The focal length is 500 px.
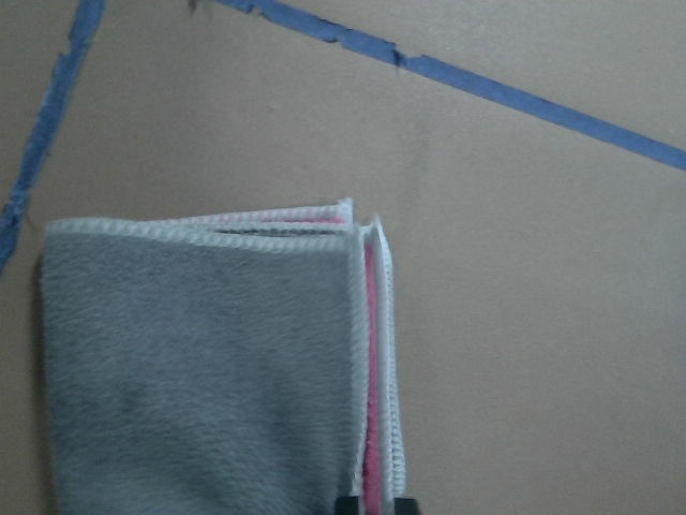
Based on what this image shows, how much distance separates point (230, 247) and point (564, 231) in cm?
15.8

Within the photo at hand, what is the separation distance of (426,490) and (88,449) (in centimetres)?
13.7

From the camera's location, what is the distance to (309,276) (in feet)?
0.634

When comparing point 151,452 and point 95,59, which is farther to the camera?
point 95,59

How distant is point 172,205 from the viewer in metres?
0.205

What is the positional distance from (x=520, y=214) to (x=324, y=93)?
0.107 m

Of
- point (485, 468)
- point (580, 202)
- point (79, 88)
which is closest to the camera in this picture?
point (79, 88)

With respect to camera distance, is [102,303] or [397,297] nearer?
[102,303]

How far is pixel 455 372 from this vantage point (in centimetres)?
22.4

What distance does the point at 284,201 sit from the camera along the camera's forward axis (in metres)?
0.215

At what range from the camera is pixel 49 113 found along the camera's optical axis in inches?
7.81

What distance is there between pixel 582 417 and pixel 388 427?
112mm

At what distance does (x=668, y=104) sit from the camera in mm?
259

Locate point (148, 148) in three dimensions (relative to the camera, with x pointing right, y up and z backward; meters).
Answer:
(-0.080, 0.046, -0.205)

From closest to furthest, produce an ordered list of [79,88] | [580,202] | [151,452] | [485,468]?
1. [151,452]
2. [79,88]
3. [485,468]
4. [580,202]

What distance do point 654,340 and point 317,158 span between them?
18.7 cm

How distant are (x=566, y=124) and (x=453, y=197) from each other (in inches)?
2.82

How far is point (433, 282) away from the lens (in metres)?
0.225

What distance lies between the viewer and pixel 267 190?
21.4cm

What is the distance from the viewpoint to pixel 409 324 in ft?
0.727

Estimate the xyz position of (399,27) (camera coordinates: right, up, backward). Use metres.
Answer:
(0.026, 0.109, -0.233)

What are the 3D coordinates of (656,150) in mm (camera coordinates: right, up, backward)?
(161, 56, -255)

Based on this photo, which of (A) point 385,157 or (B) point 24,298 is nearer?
(B) point 24,298
